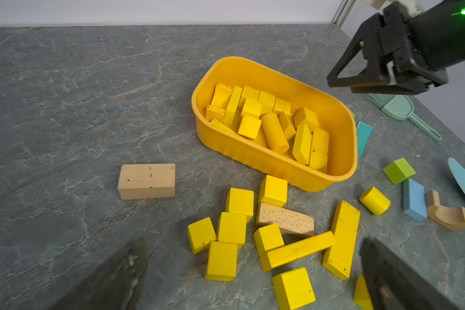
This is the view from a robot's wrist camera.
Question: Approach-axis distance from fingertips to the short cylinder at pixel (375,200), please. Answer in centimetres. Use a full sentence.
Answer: The axial distance from the jaws to the short cylinder at pixel (375,200) is 17.6 centimetres.

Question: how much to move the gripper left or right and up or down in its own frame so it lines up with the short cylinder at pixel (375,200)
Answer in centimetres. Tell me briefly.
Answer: Move 18.4 centimetres right and 14.2 centimetres down.

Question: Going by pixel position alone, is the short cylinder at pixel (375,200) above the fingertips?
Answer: Yes.

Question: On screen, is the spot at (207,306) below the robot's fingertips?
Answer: Yes.

